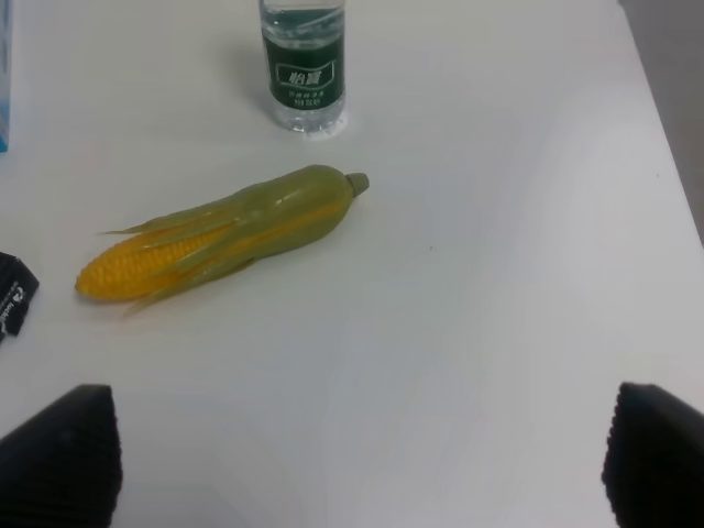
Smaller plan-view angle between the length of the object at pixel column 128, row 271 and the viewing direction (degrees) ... 67 degrees
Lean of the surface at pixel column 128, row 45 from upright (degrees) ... 90 degrees
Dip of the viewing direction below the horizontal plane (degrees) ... 54 degrees
